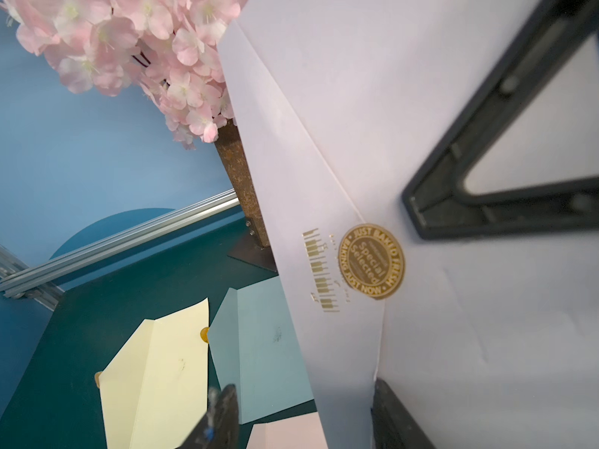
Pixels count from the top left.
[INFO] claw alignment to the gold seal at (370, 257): Right 0.9 in, then up 1.8 in.
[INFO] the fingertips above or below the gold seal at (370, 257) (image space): Below.
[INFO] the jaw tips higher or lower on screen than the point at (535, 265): Lower.
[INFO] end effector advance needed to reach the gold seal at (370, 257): 0.4 in.
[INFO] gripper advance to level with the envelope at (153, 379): 7.8 in.
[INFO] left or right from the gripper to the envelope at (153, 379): Left.
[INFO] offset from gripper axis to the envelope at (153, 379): Left 9.3 in, then down 10.4 in.
